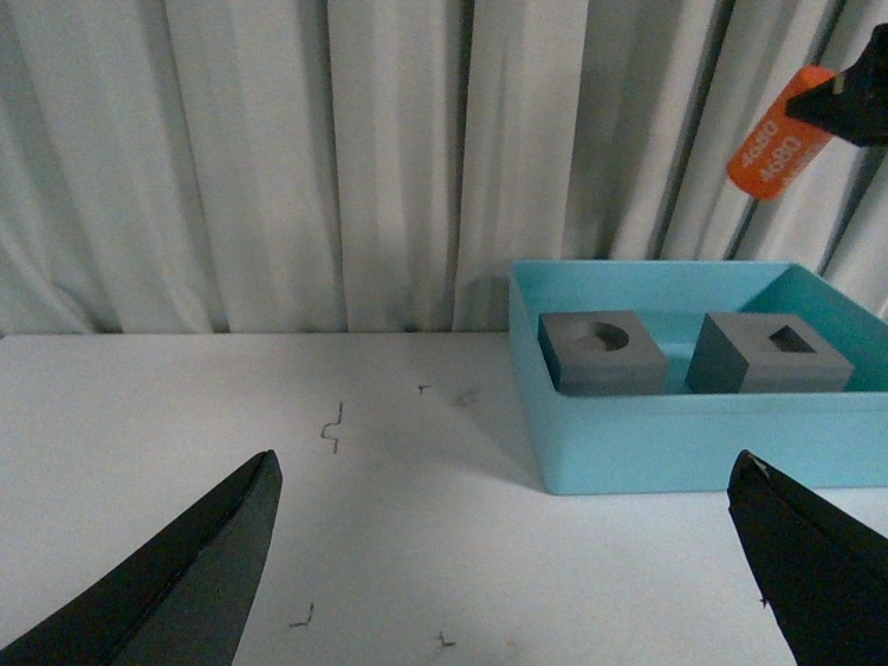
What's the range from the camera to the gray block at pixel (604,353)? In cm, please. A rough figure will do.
46
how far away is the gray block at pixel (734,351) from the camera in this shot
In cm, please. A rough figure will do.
47
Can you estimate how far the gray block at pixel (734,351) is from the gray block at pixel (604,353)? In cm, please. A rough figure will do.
12
